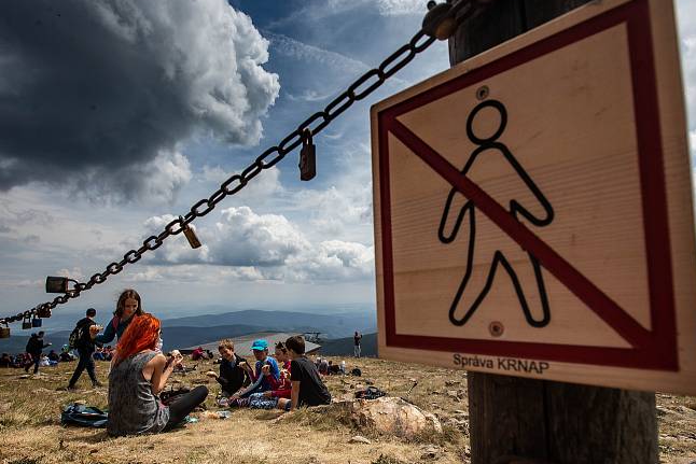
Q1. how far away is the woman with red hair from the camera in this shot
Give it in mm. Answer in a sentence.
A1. Relative to the camera, the woman with red hair sits at a depth of 3540 mm.

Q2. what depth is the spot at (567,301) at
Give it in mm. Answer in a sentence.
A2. The estimated depth of the spot at (567,301) from the camera is 1100 mm.

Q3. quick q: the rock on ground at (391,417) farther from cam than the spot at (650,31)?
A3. Yes

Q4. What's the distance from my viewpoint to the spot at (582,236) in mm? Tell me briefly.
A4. The camera depth at the spot at (582,236) is 1093 mm.

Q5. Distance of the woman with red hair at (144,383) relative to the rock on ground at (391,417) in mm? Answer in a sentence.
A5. As the crow flies, the rock on ground at (391,417) to the woman with red hair at (144,383) is 1855 mm.

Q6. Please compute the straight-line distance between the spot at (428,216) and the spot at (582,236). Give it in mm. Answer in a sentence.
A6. A straight line from the spot at (428,216) to the spot at (582,236) would be 371 mm long.

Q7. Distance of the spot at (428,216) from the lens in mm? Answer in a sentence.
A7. Measured from the camera, the spot at (428,216) is 1244 mm away.

